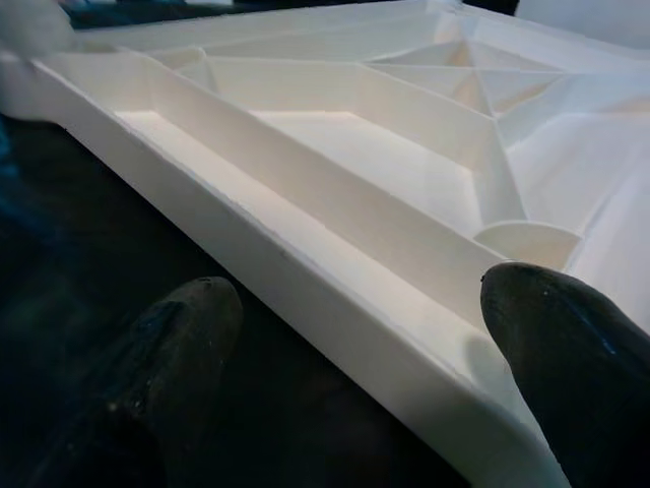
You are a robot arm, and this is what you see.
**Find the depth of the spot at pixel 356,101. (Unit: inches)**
Estimated at 9.9 in.

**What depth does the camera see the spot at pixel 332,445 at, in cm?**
It's about 11.8 cm away.

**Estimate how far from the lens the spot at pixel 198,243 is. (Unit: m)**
It's roughly 0.156 m from the lens.

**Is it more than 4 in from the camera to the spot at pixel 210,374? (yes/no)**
No

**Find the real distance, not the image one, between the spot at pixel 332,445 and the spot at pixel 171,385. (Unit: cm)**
Approximately 6.8 cm.

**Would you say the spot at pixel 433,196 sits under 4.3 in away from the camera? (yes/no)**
No

